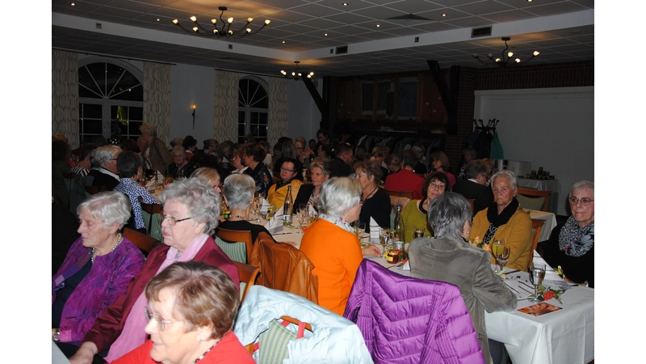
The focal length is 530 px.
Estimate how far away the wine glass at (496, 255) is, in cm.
325.1
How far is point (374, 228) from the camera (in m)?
4.410
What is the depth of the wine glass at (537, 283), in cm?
297.7
